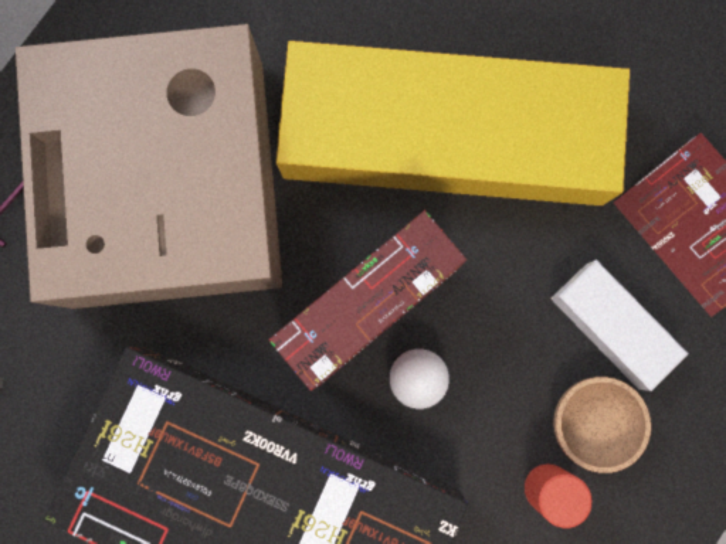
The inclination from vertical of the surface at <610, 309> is 90 deg.
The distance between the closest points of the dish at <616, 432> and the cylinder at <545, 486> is 0.9 centimeters.
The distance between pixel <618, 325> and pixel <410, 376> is 15.5 centimeters.
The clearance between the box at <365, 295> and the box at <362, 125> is 3.3 centimeters.
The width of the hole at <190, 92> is 3.3 centimeters.
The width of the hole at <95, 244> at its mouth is 1.3 centimeters.
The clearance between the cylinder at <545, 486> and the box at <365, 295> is 14.9 centimeters.
